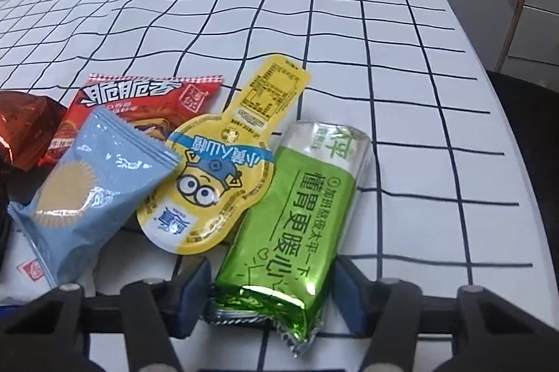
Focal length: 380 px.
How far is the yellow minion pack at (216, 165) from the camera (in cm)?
18.1
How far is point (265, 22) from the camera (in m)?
0.311
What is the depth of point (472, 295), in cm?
8.1
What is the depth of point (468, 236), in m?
0.176
